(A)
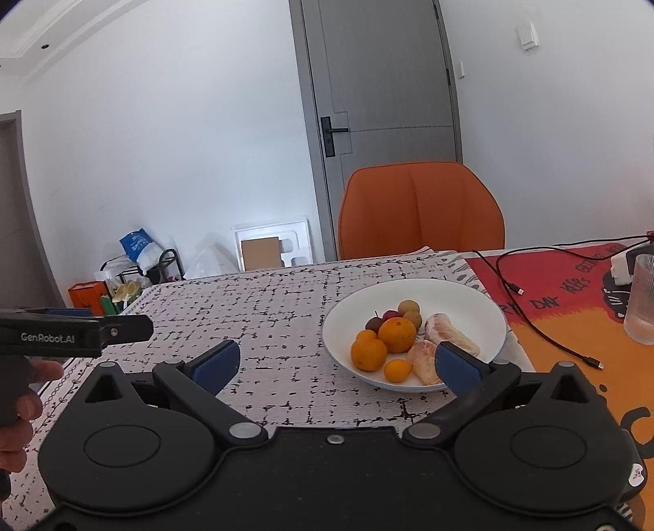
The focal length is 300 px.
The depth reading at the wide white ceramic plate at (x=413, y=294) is 403 mm.
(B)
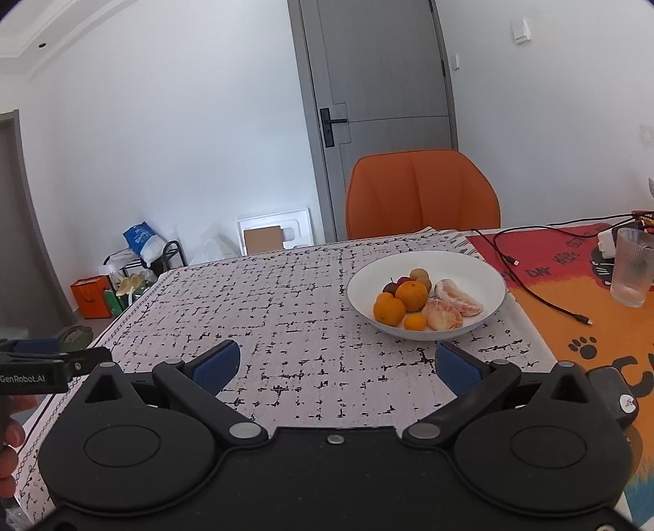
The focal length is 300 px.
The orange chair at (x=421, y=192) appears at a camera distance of 891 mm.
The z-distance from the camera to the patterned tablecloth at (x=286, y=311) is 433 mm.
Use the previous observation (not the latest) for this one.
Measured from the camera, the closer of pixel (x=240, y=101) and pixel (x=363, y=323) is pixel (x=363, y=323).
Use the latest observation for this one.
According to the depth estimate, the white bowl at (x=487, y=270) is 385 mm from the camera.
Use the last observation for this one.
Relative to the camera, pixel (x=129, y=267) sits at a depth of 1848 mm.
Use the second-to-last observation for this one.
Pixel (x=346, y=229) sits 769 mm from the camera.
